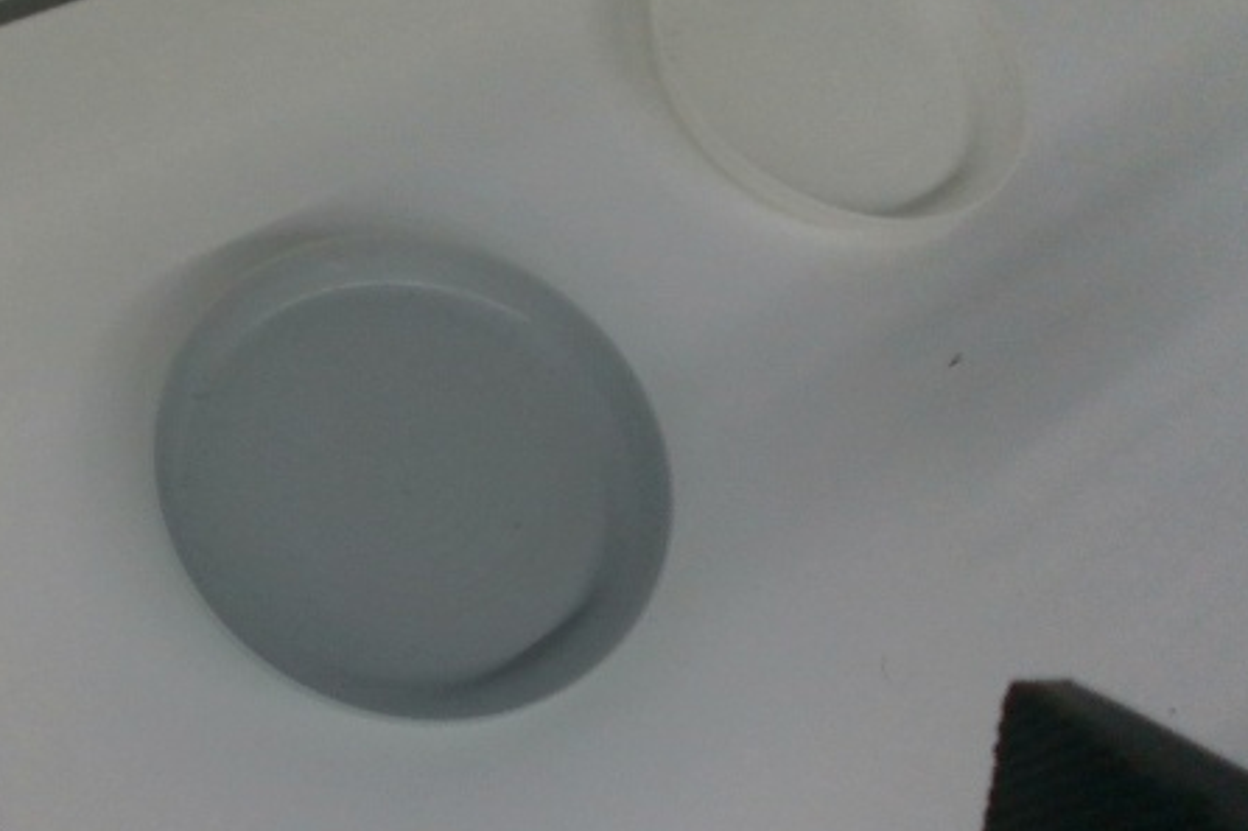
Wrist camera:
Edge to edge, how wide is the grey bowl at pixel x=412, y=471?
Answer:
7.4 inches wide.
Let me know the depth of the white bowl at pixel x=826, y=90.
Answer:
Roughly 23.0 inches from the viewpoint.
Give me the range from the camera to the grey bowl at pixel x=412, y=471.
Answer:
The camera is 17.8 inches from the grey bowl at pixel x=412, y=471.
